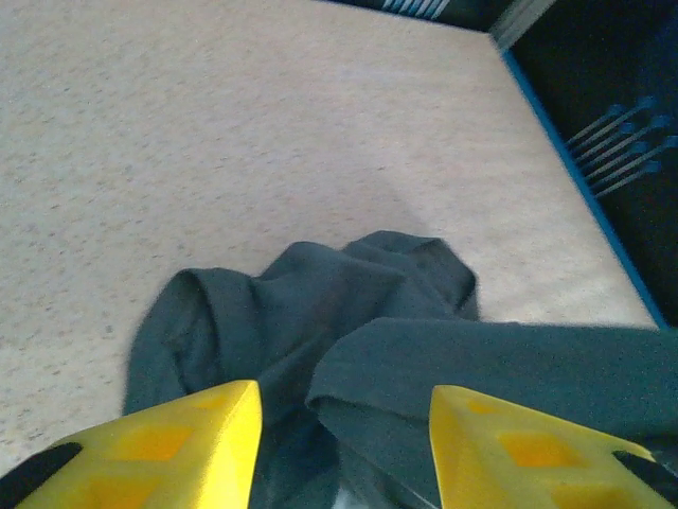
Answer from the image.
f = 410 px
Question: The t-shirt located at (318, 308) is how far from the camera?
A) 30.0 cm
B) 132.2 cm
C) 277.4 cm
D) 63.0 cm
Answer: A

Question: the point at (658, 66) further from lens than the point at (6, 197)
A) Yes
B) No
Answer: A

Question: need distance the point at (249, 319) to the t-shirt located at (318, 308)
A) 13.1 cm
B) 19.2 cm
C) 6.1 cm
D) 9.0 cm
Answer: C

